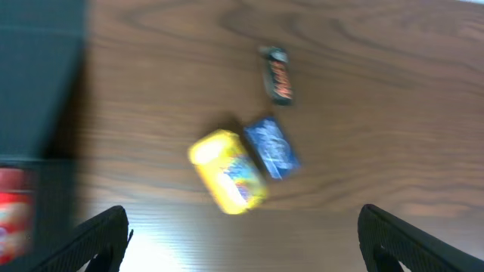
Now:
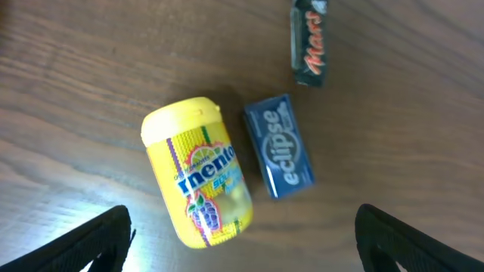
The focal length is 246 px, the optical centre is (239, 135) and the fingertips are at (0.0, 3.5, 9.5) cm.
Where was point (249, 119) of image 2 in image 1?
[247, 135]
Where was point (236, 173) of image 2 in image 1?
[253, 169]
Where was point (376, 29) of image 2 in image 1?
[321, 57]
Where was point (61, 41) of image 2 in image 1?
[130, 113]
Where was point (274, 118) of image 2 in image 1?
[263, 131]
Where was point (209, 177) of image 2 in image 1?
[238, 174]
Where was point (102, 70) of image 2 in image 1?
[156, 125]
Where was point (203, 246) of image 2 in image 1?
[241, 212]
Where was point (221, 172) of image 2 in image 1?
[244, 170]
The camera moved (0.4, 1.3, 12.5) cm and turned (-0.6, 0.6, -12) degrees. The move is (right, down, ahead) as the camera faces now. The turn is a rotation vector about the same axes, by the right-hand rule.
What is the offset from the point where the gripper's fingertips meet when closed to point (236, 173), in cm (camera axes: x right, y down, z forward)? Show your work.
In image 1: (253, 169)
Lens distortion: small
With the camera's turn undone = (253, 169) rotated by (0.6, -0.6, 12) degrees = (243, 168)
Shift in x = 243 − 236 = 7 px, too small to triangulate
Depth by eye ≈ 17.1 cm
Right of the camera = (x − centre x) × depth / focal length = (236 − 239) × 17.1 / 246 = -0.2 cm
Down from the camera = (y − centre y) × depth / focal length = (173 − 135) × 17.1 / 246 = 2.6 cm
From the fingertips = (right, down, depth) − fingertips = (-0.2, 2.6, 17.1) − (0.0, 3.5, 9.5) = (-0.2, -0.9, 7.6) cm
Between the fingers? no
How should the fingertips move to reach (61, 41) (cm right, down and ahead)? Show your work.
In image 1: (130, 113)
Lens distortion: small
With the camera's turn undone = (130, 113) rotated by (0.6, -0.6, 12) degrees = (134, 88)
Shift in x = 134 − 61 = 73 px
Pixels from centre = 134 − 239 = -105 px
Depth = (focal length × move right − pixels from centre × move ahead) / shift = (246 × 0.4 − (-105) × 12.5) / 73 = (98.4 − (-1312.5)) / 73 = 1410.9 / 73 = 19.3 cm
Right of the camera ≈ -14.2 cm
Down from the camera ≈ -7.4 cm
From the fingertips = (right, down, depth) − fingertips = (-14.2, -7.4, 19.3) − (0.0, 3.5, 9.5) = (-14.2, -10.9, 9.8) cm
Between the fingers? no
